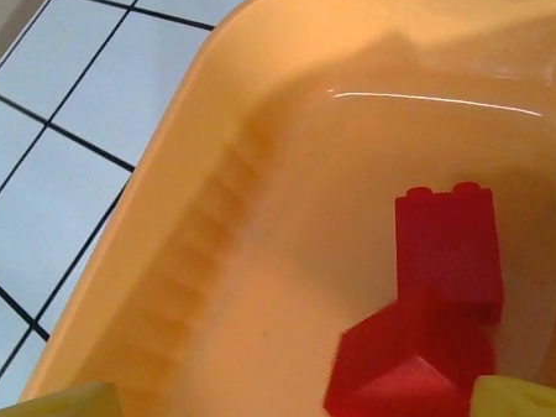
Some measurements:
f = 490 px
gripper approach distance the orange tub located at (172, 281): 10 centimeters
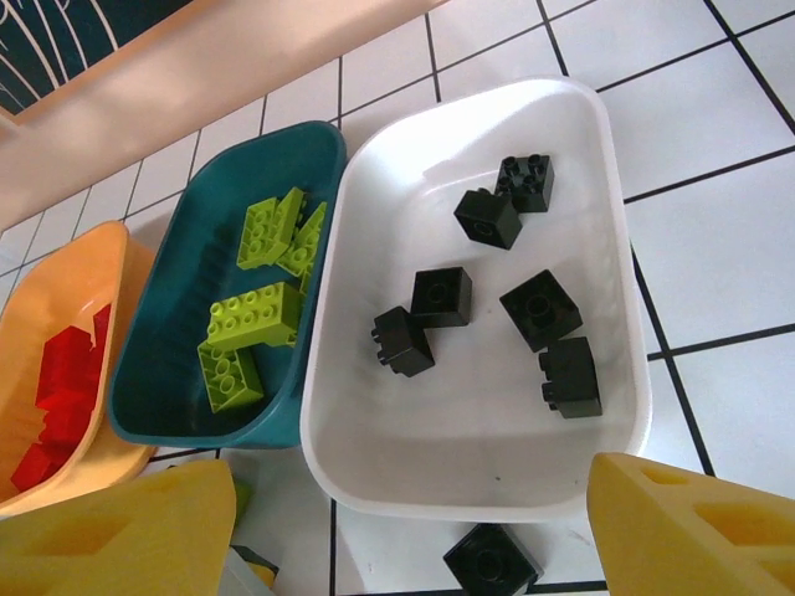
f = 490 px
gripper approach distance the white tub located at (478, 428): 15 centimeters
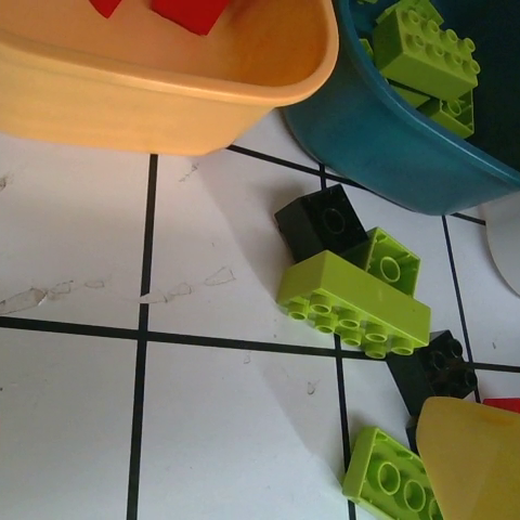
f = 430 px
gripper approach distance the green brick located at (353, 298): 9 centimeters
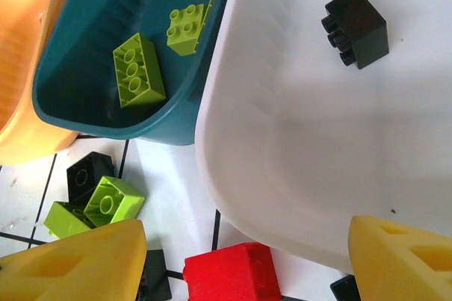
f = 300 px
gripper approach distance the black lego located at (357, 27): 9 centimeters
